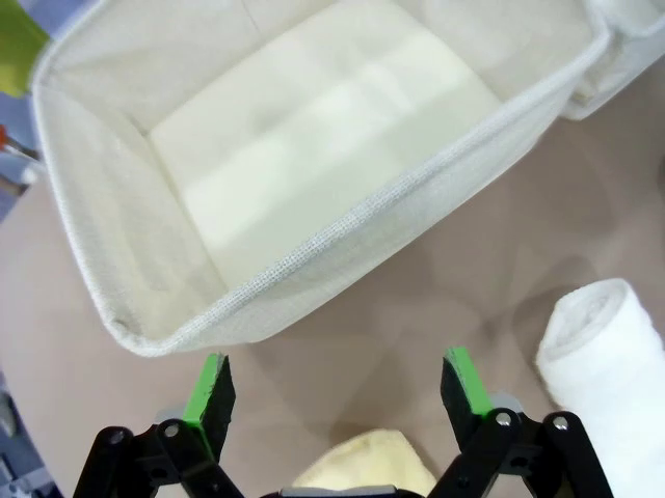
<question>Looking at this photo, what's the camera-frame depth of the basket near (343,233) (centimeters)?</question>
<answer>I'd say 13.2 cm.</answer>
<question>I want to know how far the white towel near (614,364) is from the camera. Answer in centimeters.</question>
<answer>Roughly 17.3 cm.</answer>
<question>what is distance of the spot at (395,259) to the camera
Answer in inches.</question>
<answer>The camera is 10.4 in from the spot at (395,259).</answer>
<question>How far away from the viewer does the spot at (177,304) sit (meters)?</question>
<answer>Maybe 0.205 m.</answer>
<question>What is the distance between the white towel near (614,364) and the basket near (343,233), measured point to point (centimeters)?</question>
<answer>Roughly 18.5 cm in a straight line.</answer>
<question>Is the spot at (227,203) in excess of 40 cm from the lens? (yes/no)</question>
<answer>no</answer>
